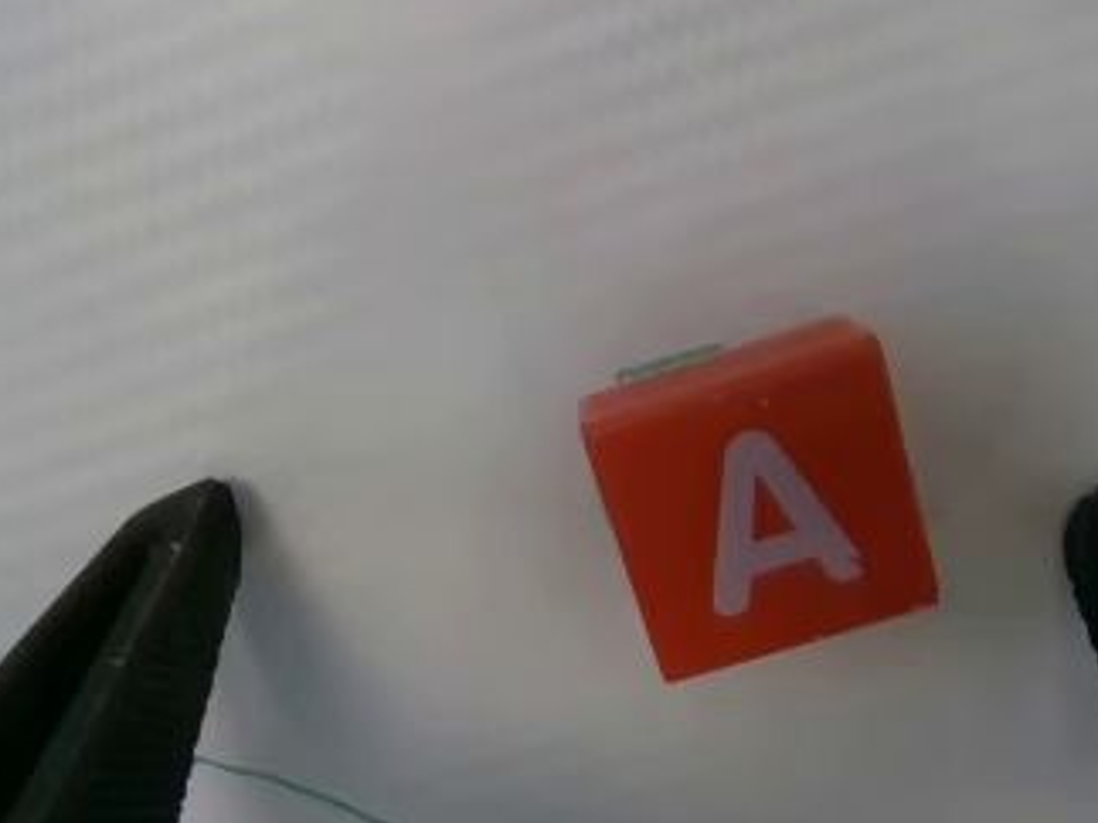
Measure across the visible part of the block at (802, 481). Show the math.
Actual size ≈ 2.9 cm
Opposite edges: (616, 537), (906, 451)
Size in the image = √((906 − 616)² + (537 − 451)²) = 302 px
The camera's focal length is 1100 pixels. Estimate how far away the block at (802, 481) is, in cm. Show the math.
Depth = focal length × actual size / size in the image = 1100 × 2.9 / 302 = 10.6 cm
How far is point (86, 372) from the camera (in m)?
0.118
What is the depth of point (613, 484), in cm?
10.6
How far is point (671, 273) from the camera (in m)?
0.113
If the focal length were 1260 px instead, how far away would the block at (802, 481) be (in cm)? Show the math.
Depth = focal length × actual size / size in the image = 1260 × 2.9 / 302 = 12.1 cm
